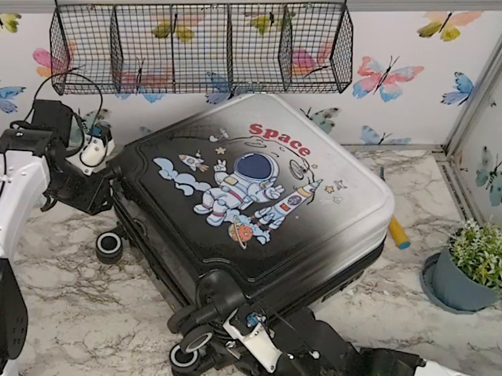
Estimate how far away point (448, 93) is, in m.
1.149
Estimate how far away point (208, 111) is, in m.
0.984
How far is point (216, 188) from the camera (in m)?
0.852
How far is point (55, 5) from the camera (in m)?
0.937
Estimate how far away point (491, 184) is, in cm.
112.8
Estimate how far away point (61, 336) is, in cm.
93.2
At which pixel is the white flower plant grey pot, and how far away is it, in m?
(483, 262), 0.846 m
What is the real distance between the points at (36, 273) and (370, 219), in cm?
65.1
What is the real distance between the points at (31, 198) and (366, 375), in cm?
45.8
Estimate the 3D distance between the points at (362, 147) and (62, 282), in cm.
80.1
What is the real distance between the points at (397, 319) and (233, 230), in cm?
40.5
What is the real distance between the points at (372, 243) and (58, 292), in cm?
60.0
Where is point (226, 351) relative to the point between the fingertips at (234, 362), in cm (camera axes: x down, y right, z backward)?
-1.8, -1.2, 0.4
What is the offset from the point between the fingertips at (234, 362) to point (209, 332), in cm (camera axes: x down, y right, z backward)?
-6.2, -4.1, 5.5
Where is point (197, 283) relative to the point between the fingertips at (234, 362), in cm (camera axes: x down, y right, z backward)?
-12.8, -5.8, 2.5
